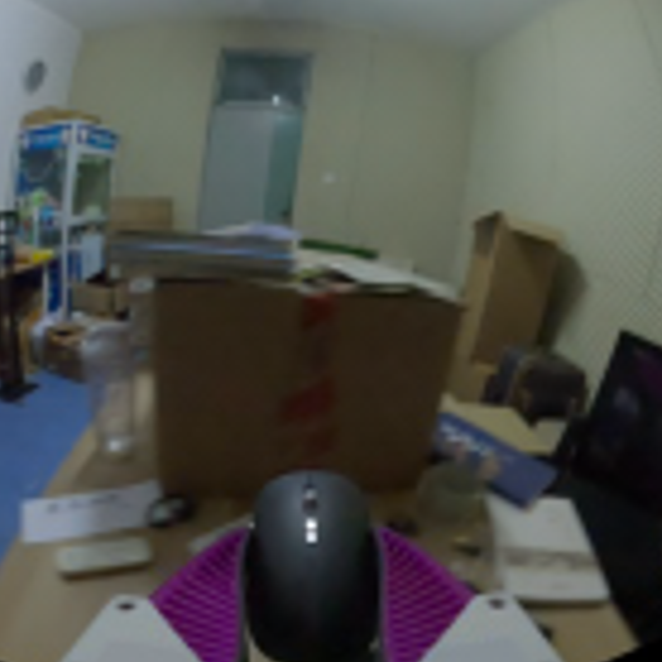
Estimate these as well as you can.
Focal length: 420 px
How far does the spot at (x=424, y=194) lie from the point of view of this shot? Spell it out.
Twelve feet.
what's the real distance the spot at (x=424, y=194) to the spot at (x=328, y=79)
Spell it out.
Five feet.
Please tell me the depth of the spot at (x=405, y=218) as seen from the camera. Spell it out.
Twelve feet.
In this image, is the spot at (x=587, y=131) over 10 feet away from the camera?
Nope.
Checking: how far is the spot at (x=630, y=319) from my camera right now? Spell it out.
Five feet.
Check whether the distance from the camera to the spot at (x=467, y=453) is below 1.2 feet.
Nope.
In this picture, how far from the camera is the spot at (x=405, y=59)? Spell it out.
Eleven feet.
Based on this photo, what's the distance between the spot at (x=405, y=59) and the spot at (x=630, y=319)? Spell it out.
Eleven feet.
